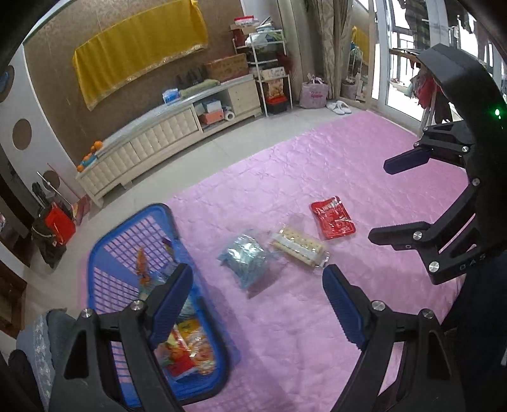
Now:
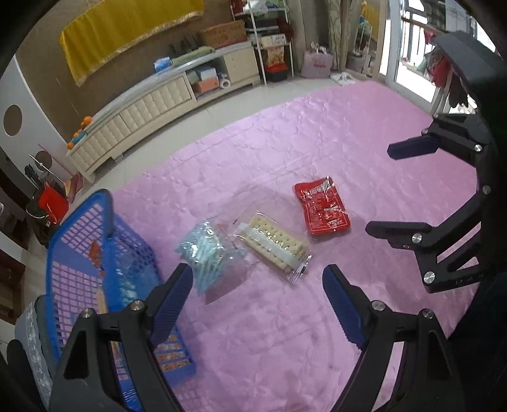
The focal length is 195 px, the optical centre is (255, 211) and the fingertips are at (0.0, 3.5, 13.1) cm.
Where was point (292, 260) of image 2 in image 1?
[316, 257]
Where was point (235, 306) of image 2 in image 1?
[273, 298]
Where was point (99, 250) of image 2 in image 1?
[145, 258]
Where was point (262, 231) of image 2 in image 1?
[290, 238]
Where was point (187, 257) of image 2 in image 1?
[232, 261]
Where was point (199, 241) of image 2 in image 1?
[242, 247]
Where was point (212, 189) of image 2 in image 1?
[243, 210]
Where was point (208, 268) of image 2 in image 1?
[253, 267]
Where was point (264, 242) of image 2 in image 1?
[293, 246]
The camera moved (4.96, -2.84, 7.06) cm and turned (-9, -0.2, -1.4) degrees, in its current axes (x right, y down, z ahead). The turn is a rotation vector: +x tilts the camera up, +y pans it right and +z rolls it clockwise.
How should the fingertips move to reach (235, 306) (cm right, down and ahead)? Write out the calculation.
In image 1: (273, 298)
Lens distortion: small
Corrected for the turn = (273, 298) rotated by (9, 0.2, 1.4) degrees = (271, 264)
Parallax in y = 264 − 306 = -42 px
Pixels from centre = 264 − 211 = 53 px
Depth = (focal length × move down − pixels from centre × move ahead) / parallax = (195 × (-2.84) − 53 × 7.06) / (-42) = (-553.8 − 374.18) / (-42) = -927.98 / (-42) = 22.1 cm
Right of the camera ≈ -2.5 cm
Down from the camera ≈ 11.9 cm
Offset = (right, down, depth) − fingertips = (-2.5, 11.9, 22.1) − (0.0, 3.5, 13.1) = (-2.5, 8.4, 9.0) cm
Between the fingers? no
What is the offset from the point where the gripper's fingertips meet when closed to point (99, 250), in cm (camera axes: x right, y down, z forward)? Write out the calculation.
In image 1: (145, 258)
Lens distortion: too large to triangulate
Estimated depth ≈ 22.5 cm
Right of the camera ≈ -24.3 cm
Down from the camera ≈ 6.2 cm
Offset = (right, down, depth) − fingertips = (-24.3, 6.2, 22.5) − (0.0, 3.5, 13.1) = (-24.3, 2.7, 9.4) cm
Between the fingers? no
